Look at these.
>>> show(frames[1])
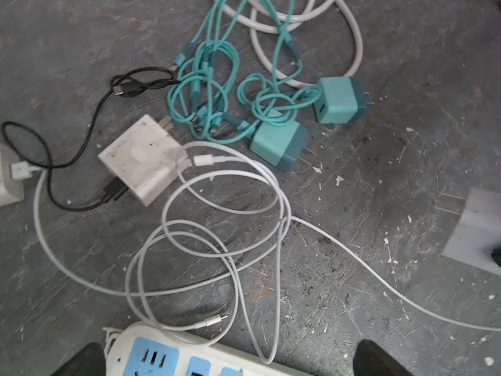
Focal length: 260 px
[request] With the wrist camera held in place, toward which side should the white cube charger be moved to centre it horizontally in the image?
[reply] Right.
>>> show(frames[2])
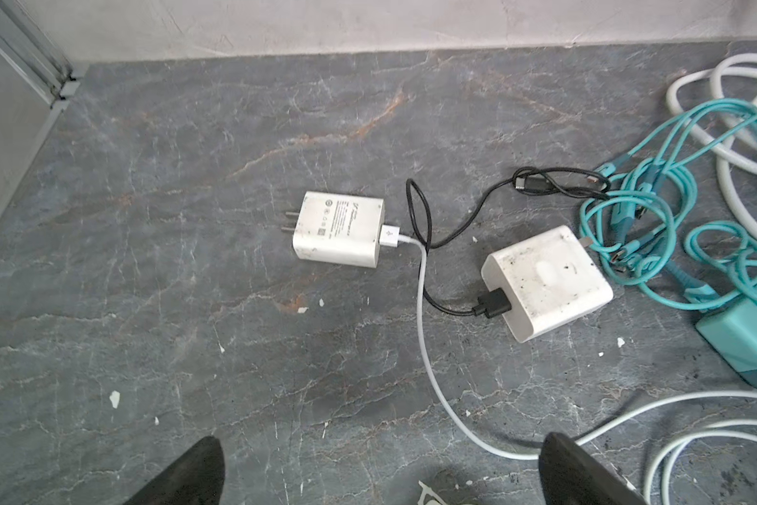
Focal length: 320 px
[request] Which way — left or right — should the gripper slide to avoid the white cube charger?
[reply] Left.
